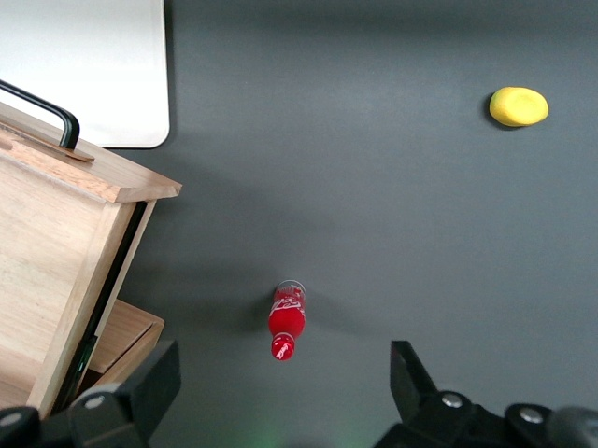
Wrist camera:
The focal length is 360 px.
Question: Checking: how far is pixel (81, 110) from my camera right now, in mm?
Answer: approximately 565 mm

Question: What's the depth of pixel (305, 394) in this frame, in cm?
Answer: approximately 66.3 cm

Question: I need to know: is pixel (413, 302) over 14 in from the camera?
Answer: yes

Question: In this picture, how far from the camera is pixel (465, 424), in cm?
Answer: approximately 8.6 cm

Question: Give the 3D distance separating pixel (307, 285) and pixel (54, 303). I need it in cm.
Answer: approximately 36.6 cm

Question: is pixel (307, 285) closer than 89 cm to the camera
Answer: yes

